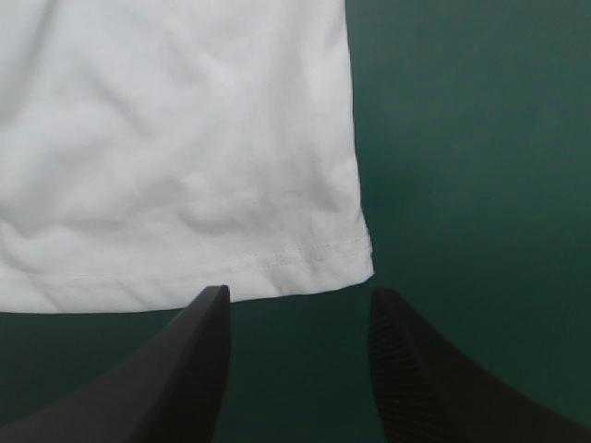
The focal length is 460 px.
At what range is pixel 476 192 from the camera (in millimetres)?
205

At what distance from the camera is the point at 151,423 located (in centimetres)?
6.3

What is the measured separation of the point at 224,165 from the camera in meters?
0.206

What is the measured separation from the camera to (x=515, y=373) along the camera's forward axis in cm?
22.1

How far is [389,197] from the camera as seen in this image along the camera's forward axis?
20.9 centimetres

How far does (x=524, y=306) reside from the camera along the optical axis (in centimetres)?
21.4

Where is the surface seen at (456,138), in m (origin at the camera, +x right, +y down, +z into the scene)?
(0.071, -0.027, 0.202)

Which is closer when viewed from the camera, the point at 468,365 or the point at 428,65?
the point at 468,365

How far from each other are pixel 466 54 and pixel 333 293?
123 millimetres

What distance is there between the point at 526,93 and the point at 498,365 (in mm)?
127

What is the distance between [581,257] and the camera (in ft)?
0.680

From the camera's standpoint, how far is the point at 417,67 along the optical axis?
0.652 feet

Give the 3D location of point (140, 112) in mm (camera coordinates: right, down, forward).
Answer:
(-68, -39, 203)

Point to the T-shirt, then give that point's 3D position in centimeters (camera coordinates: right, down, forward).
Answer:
[186,157], at (-4.9, -1.9, 20.6)

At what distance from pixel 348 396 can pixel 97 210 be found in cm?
15.3

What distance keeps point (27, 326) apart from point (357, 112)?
19.4 cm

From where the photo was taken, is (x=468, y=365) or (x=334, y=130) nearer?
(x=468, y=365)

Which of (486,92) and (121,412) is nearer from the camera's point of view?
(121,412)
